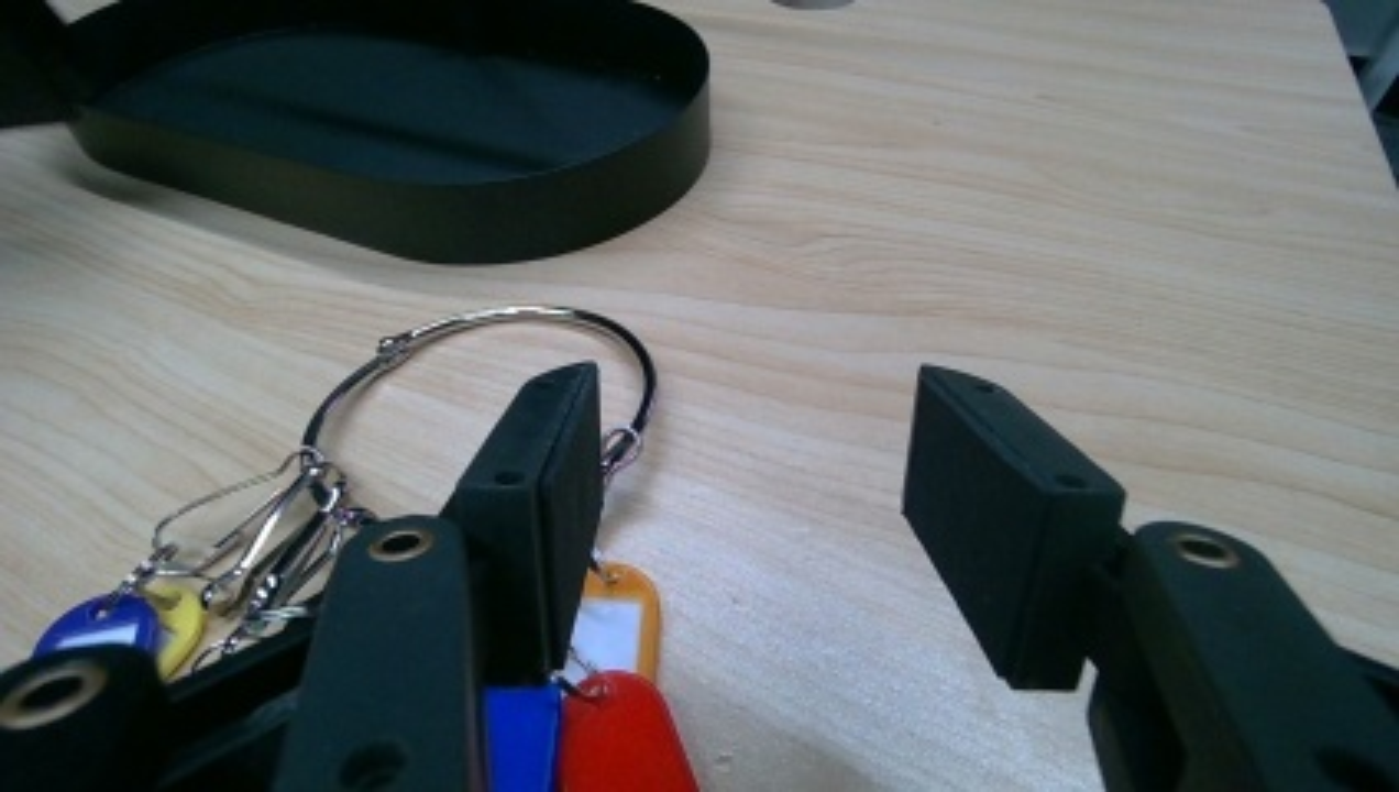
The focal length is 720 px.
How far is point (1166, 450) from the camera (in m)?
0.175
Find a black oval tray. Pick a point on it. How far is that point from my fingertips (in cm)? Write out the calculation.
Where the fingertips would meet: at (754, 451), depth ≈ 11.2 cm
Black oval tray: at (496, 206), depth ≈ 21.5 cm
Forward = object depth − fingertip depth = 21.5 − 11.2 = 10.3 cm
Right of the fingertips ≈ -6.9 cm
Down from the fingertips ≈ -6.6 cm
Distance = √(forward² + right² + down²) = √(10.3² + (-6.9)² + (-6.6)²) = 14.0 cm
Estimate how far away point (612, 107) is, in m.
0.301
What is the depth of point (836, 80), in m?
0.318
